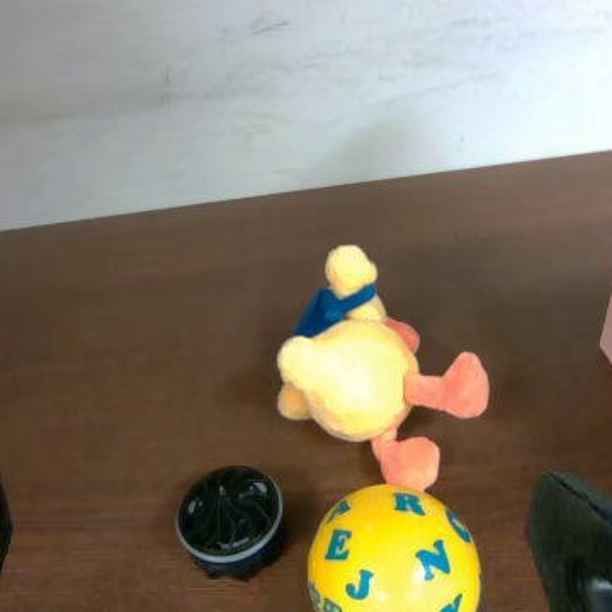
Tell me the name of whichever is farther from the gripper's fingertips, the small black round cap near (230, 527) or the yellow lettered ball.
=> small black round cap
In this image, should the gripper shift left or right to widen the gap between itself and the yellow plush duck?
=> left
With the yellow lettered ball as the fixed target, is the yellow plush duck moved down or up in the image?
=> down
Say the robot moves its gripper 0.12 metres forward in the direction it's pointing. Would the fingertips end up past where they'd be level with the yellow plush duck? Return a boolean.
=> false
